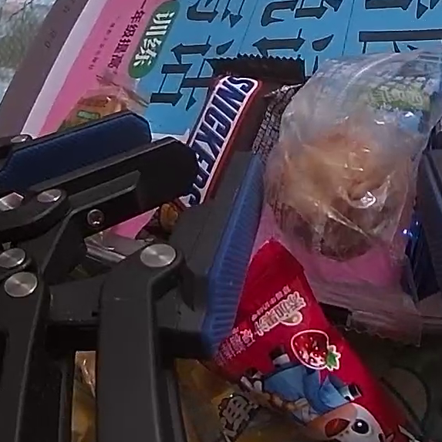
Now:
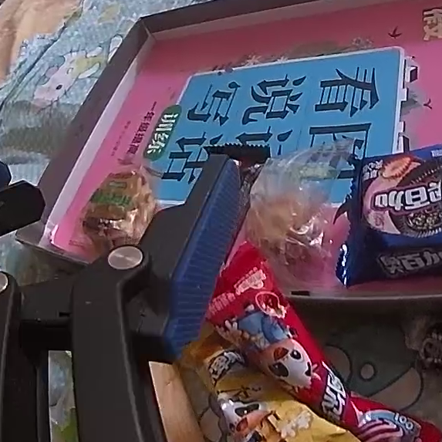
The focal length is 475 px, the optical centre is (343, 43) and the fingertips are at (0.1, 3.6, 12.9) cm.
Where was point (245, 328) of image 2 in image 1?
[276, 390]
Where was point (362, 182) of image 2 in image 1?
[440, 132]
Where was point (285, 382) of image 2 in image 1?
out of view
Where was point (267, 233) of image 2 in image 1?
[301, 194]
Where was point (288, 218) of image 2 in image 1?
[340, 173]
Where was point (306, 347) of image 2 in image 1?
[379, 408]
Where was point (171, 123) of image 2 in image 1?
[165, 25]
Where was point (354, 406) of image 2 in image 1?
out of view
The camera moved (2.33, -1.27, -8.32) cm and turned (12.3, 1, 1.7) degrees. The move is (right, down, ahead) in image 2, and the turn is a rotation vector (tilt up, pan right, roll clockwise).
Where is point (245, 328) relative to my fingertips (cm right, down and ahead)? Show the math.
In image 1: (276, 390)
Lens distortion: noticeable, but triangulation still works here
With the camera's turn undone = (276, 390) rotated by (-12.3, -1, -1.7) degrees = (266, 583)
Disparity in y = 583 - 328 = 255 px
Pixels from centre = 583 - 43 = 540 px
Depth = (focal length * move down - pixels from centre * move ahead) / disparity = (475 * (-1.27) - 540 * (-8.32)) / 255 = (-603.25 - (-4492.8)) / 255 = 3889.55 / 255 = 15.3 cm
Right of the camera: about -3.7 cm
Down from the camera: about 10.7 cm
From the fingertips = (right, down, depth) - fingertips = (-3.7, 10.7, 15.3) - (0.1, 3.6, 12.9) = (-3.8, 7.1, 2.4) cm
Would the fingertips close on that exact spot? no
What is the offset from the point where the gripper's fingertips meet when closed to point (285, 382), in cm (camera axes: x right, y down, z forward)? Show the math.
In image 1: out of view, so can't triangulate
Depth by eye: about 14.1 cm
Right of the camera: about -2.2 cm
Down from the camera: about 12.5 cm
From the fingertips = (right, down, depth) - fingertips = (-2.2, 12.5, 14.1) - (0.1, 3.6, 12.9) = (-2.3, 8.9, 1.2) cm
Would the fingertips close on that exact spot? no
